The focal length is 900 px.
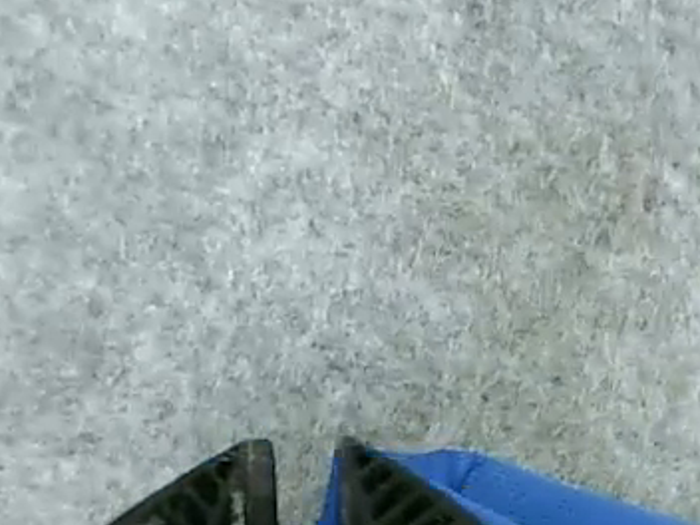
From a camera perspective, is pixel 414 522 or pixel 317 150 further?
pixel 317 150

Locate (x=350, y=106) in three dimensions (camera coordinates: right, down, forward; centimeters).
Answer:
(0.0, -2.8, 16.3)

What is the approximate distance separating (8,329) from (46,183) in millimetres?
24

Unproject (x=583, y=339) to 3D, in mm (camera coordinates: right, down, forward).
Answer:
(44, 14, 171)

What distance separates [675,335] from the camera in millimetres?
178

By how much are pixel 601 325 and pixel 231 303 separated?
0.071 meters

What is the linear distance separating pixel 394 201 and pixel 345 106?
1.9 centimetres

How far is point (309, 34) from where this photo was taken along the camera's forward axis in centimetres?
16.2

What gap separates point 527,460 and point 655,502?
0.027 metres

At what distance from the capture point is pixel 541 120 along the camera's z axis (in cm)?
17.5

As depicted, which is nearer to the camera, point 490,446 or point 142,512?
point 142,512

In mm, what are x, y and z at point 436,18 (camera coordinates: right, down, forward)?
(16, -45, 171)

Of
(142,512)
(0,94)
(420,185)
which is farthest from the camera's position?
(420,185)

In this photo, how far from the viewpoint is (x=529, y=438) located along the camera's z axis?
0.539ft

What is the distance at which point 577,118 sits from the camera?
17.8 centimetres

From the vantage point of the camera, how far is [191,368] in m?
0.146

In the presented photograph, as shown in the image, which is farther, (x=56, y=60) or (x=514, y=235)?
(x=514, y=235)

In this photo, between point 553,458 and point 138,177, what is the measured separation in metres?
0.089

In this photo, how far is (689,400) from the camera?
0.176m

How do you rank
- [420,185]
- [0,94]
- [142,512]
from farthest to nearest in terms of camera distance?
[420,185] > [0,94] > [142,512]

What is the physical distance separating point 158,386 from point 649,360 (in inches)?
3.68

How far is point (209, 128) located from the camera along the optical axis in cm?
15.4

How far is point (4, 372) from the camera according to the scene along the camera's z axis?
137 mm
